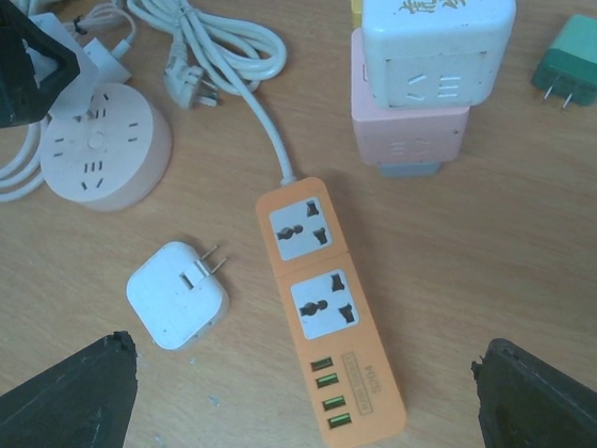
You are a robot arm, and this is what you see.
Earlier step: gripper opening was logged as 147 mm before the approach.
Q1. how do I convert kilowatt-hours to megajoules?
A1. Multiply the kilowatt-hours by 3.6 to get megajoules.

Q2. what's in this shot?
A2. A wooden surface seen from above with power strips, plug adapters and coiled white cables on it, plus dark gripper parts at the edges.

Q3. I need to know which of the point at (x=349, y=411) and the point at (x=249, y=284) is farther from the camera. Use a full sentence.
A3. Out of the point at (x=349, y=411) and the point at (x=249, y=284), the one further from the camera is the point at (x=249, y=284).

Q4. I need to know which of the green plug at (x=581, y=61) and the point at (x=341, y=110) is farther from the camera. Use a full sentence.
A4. In this photo, of the green plug at (x=581, y=61) and the point at (x=341, y=110), the more distant one is the point at (x=341, y=110).

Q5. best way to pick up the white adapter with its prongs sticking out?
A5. Grip it by the sides of its square body and keep clear of the metal prongs.

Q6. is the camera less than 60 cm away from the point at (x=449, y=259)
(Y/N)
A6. Y

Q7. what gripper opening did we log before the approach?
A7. 147 mm

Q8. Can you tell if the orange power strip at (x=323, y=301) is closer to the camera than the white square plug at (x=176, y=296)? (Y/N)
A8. Y

